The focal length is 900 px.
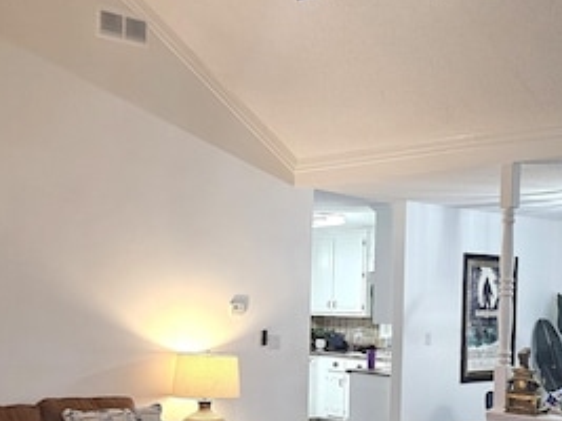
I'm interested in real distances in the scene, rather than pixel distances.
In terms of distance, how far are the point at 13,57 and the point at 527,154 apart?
3.02 meters

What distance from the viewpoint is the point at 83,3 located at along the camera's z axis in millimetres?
5503

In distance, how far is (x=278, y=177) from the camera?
6.64m

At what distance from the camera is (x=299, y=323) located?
6.66 m

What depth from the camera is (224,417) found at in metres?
6.01

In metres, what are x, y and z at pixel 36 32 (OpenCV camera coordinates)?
(-1.40, -1.00, 5.36)

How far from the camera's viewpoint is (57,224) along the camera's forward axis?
5.41 m

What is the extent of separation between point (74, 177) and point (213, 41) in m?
1.22

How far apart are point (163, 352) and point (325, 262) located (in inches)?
218

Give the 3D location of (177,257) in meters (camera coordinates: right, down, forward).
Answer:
(-0.68, 0.32, 5.98)

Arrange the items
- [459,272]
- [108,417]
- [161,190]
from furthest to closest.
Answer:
[459,272] → [161,190] → [108,417]

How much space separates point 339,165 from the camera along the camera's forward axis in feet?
21.2

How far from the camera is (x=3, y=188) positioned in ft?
17.0

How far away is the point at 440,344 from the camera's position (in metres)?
7.83

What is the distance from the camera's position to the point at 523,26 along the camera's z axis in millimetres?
4718

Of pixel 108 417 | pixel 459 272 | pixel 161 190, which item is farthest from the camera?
pixel 459 272

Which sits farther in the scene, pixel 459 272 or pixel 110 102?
pixel 459 272

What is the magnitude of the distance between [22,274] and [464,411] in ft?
14.7

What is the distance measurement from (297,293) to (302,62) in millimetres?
1816

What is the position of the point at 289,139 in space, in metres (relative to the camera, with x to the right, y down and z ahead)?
(0.06, -0.49, 6.52)

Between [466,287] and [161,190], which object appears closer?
[161,190]

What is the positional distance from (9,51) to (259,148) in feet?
6.30
